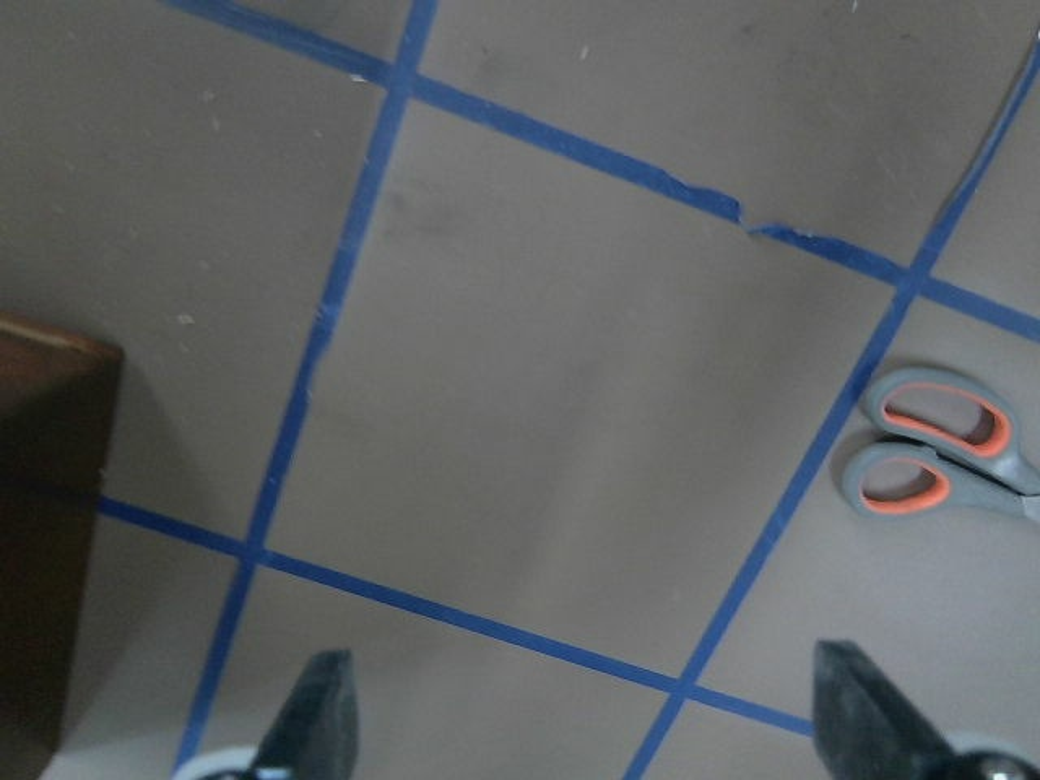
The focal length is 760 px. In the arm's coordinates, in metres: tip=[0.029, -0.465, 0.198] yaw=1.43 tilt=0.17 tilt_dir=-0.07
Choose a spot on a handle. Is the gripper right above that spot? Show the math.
Handle: at (995, 455)
Where the gripper would land: (546, 402)
Error right in the image: about 0.209 m
Error up in the image: about -0.028 m
Image right, in the arm's axes = (cos(yaw), sin(yaw)) = (cos(1.43), sin(1.43)) = (0.140, 0.990)
Image up, in the arm's axes = (-sin(yaw), cos(yaw)) = (-0.990, 0.140)
Move = error right * image right + error up * image up = 0.209 * (0.140, 0.990) + (-0.028) * (-0.990, 0.140) = (0.057, 0.203) m
New position = tip + move = (0.029, -0.465) + (0.057, 0.203) = (0.086, -0.262) m
Length of the move = sqrt(0.057^2 + 0.203^2) = 0.211 m
Lined up (within 0.02 m)? 0.211 >= 0.02, so no
